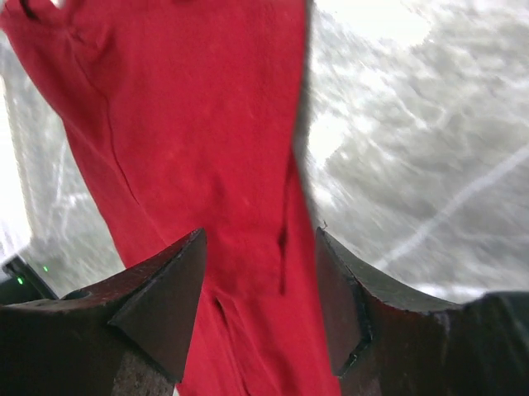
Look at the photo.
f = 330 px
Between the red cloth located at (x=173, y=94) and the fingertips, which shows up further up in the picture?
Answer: The red cloth located at (x=173, y=94)
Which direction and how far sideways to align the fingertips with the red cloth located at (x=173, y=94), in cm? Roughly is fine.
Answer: Left by 6 centimeters
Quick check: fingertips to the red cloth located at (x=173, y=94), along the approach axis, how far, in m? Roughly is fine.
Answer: 0.11 meters
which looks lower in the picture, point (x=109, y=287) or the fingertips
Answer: Point (x=109, y=287)
